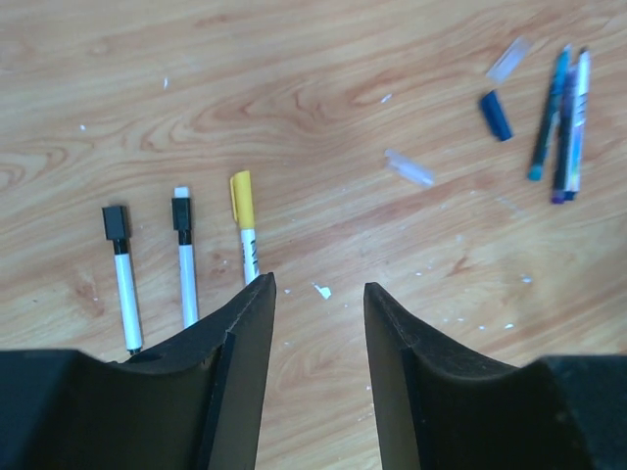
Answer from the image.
Query: What's the left-right separation from the fingertips to the blue cap seen at (x=491, y=107) (m)? Format: JSON Use signs: + is left.
Result: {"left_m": -0.136}
Query: Is the white pen seen at (x=114, y=214) less than 0.1 metres away from the gripper tips or not? Format: JSON
Result: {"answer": false}
Query: left or right of the jaws: the yellow cap seen at (x=240, y=180)
Format: JSON
Result: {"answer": "left"}
Query: How much further along its pointing direction must the tool tip go to reach the level of the blue cap seen at (x=491, y=107) (m)? Format: JSON
Result: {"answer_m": 0.202}
